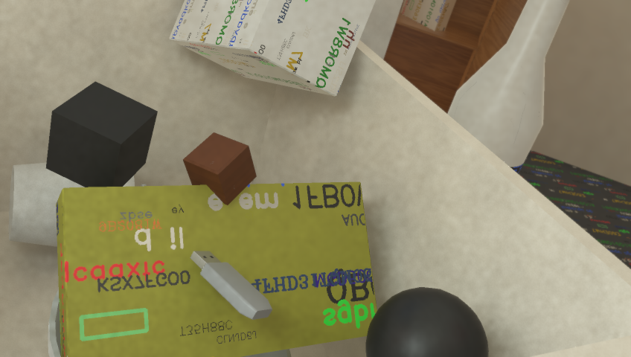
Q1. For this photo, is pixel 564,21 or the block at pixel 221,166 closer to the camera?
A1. block at pixel 221,166

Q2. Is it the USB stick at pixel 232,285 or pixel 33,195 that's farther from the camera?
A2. pixel 33,195

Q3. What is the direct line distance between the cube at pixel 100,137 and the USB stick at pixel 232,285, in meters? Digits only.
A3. 0.105

